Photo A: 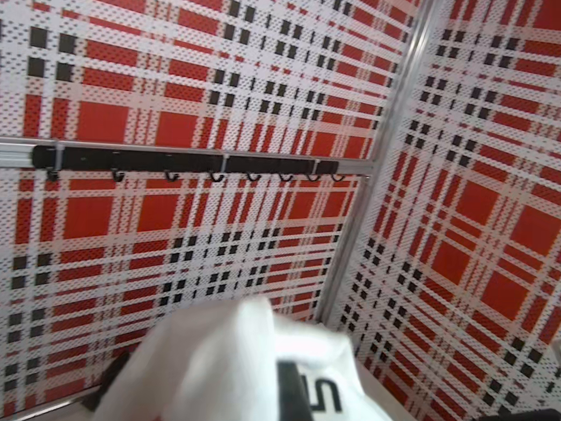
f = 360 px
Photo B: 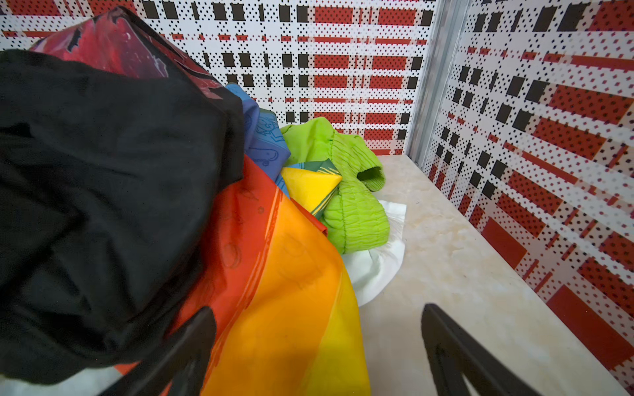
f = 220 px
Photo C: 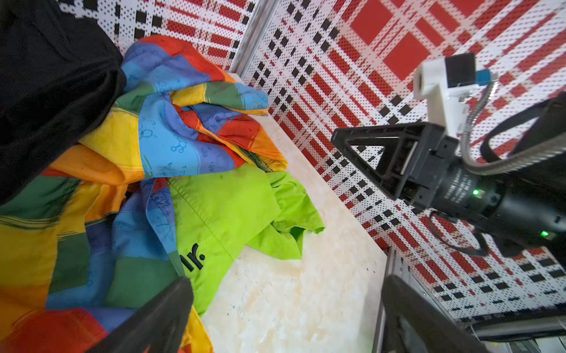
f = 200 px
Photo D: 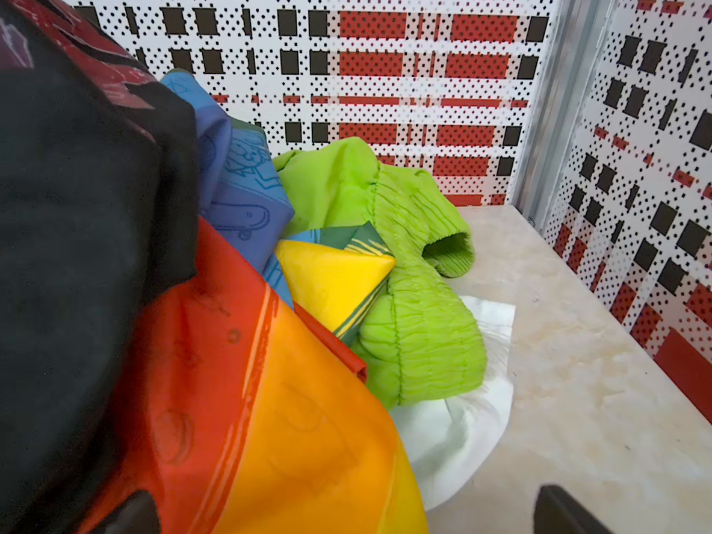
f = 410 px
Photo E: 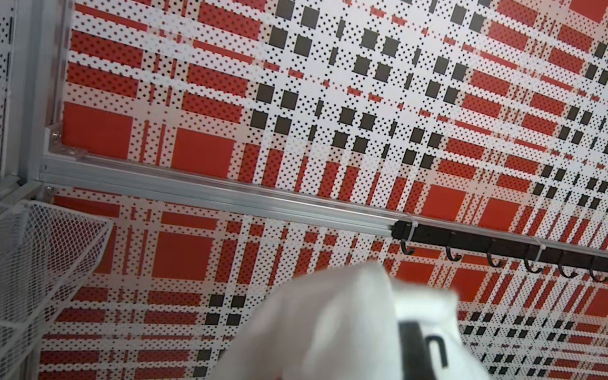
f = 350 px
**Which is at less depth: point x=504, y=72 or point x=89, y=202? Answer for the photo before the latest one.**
point x=89, y=202

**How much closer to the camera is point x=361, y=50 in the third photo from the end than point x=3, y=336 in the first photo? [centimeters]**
8.7

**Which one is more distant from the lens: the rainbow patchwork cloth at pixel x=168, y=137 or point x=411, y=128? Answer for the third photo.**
rainbow patchwork cloth at pixel x=168, y=137

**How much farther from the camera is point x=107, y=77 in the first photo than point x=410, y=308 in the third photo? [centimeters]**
39.8

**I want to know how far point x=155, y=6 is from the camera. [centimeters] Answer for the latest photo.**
42.6

